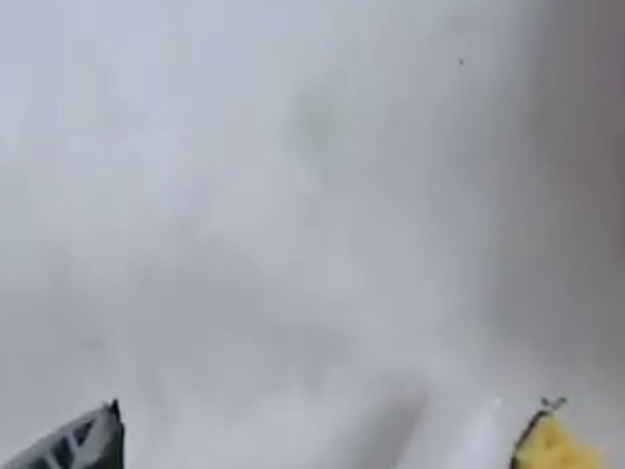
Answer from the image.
<question>Work out how far the spot at (468, 381) is from the camera's viewpoint. [cm] No need to be exact.</question>
<answer>19</answer>
<question>How far away from the viewer does the spot at (272, 116) sit? [cm] No need to be exact.</question>
<answer>21</answer>
<question>From this vantage point, how far off is the spot at (73, 247)? [cm] No need to be exact.</question>
<answer>19</answer>
<question>Estimate the distance from the camera to the spot at (259, 421). [cm] No need to be exact.</question>
<answer>18</answer>
<question>What depth does the camera see the spot at (231, 251) at? [cm] No need to be exact.</question>
<answer>20</answer>
<question>i need the depth for the spot at (179, 453)
[cm] No need to be exact.</question>
<answer>18</answer>
<question>Give me the range from the camera to the spot at (259, 253). [cm] No need to be exact.</question>
<answer>20</answer>
